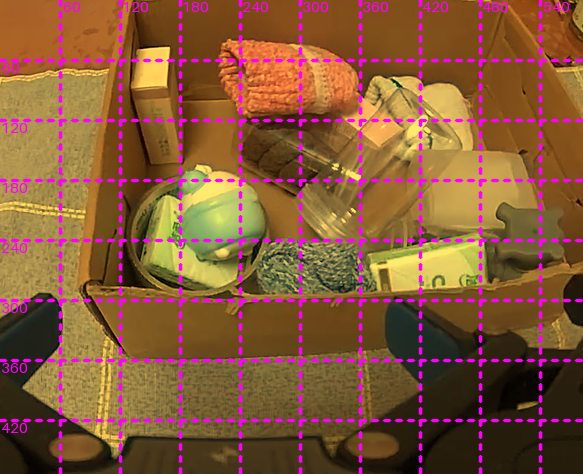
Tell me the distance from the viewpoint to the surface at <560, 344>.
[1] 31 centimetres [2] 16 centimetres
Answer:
1
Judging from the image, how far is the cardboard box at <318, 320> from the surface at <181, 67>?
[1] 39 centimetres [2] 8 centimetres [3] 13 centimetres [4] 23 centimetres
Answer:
4
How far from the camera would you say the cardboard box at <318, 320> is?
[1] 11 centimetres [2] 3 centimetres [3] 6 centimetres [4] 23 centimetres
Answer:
4
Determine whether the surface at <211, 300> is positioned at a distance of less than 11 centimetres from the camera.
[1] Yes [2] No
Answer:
2
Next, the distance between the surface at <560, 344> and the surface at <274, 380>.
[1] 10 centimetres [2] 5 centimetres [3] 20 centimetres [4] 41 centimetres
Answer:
3
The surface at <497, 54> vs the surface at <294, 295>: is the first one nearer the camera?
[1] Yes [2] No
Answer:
2
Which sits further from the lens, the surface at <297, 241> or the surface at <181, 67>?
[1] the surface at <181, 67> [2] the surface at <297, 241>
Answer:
1
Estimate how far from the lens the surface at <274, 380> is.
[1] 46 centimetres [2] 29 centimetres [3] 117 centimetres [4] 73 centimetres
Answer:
2
